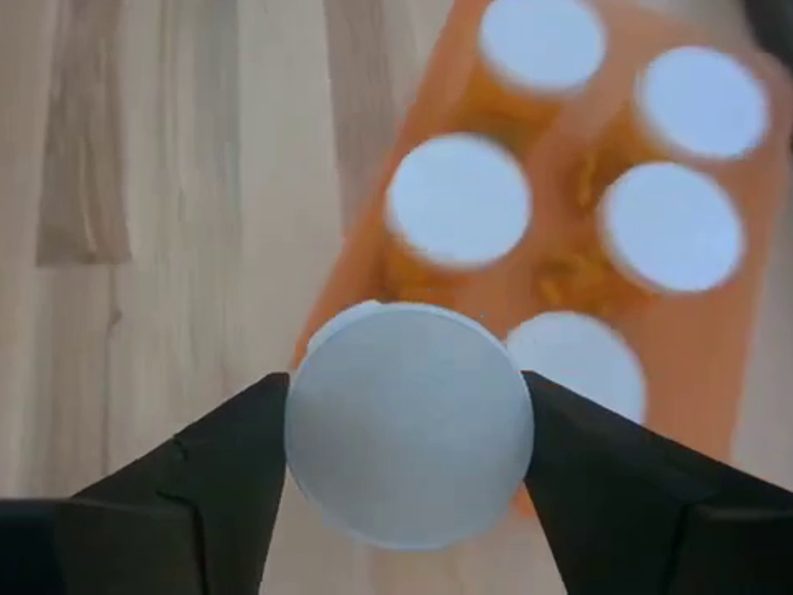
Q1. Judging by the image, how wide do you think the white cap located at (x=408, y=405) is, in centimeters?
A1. Approx. 4.3 centimeters

